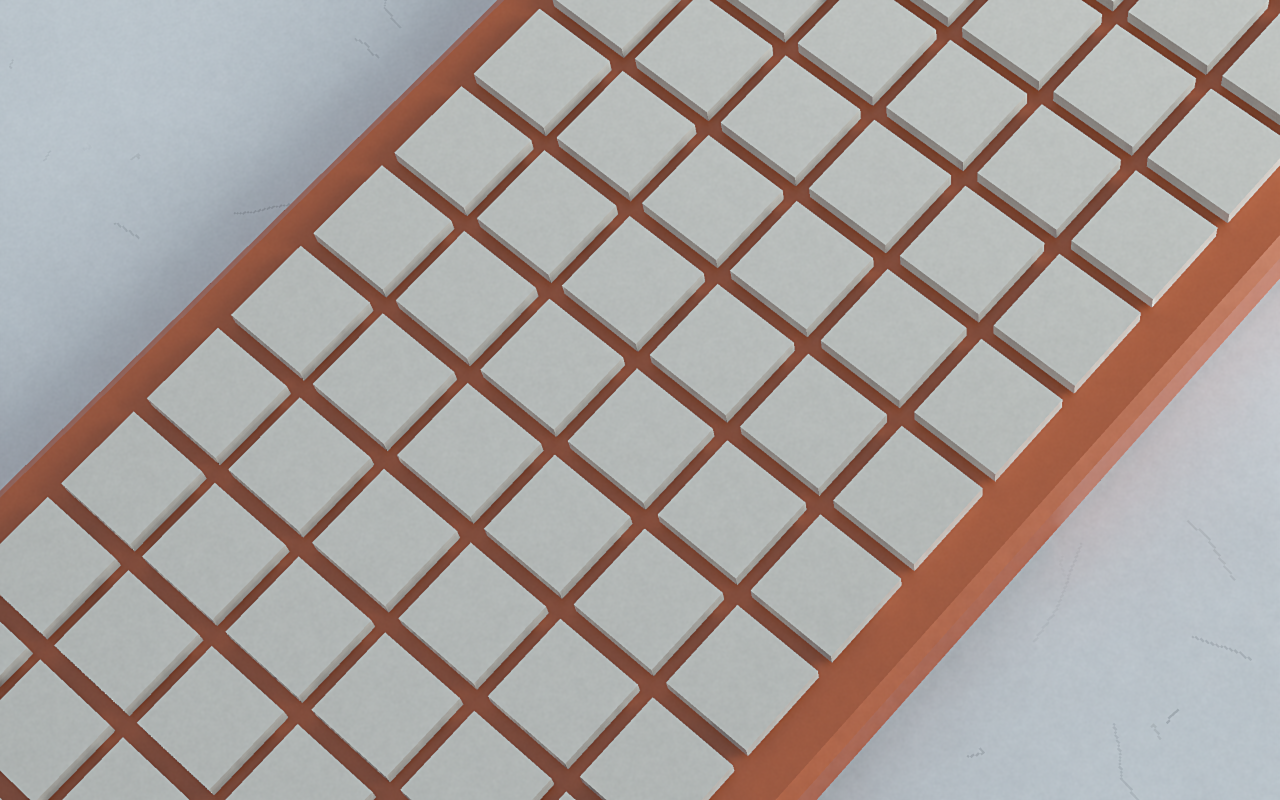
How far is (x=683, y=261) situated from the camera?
43.7 centimetres

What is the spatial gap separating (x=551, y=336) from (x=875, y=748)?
3.22 inches

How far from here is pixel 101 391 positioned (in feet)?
1.459

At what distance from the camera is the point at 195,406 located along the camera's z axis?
0.436 m

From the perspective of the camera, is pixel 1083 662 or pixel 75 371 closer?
pixel 1083 662

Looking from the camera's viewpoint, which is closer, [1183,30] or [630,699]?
[630,699]

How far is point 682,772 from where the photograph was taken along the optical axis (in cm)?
40.4

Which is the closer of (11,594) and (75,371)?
(11,594)

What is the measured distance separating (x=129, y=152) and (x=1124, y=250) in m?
0.172

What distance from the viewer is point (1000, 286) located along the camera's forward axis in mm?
429

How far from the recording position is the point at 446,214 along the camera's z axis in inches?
17.66

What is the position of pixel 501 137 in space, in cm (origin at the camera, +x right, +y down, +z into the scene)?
(-2.3, -4.3, 45.0)

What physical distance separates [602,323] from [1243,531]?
0.105m

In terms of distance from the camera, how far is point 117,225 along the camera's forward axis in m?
0.471

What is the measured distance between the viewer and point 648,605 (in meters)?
0.415

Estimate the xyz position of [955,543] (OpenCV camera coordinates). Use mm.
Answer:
(48, 22, 417)

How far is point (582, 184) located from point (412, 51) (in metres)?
0.052

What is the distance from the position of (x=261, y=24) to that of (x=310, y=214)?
0.050 m

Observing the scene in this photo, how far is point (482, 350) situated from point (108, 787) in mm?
89

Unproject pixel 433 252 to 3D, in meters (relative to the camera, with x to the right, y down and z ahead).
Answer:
(-0.034, -0.024, 0.446)

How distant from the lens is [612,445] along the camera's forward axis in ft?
1.397
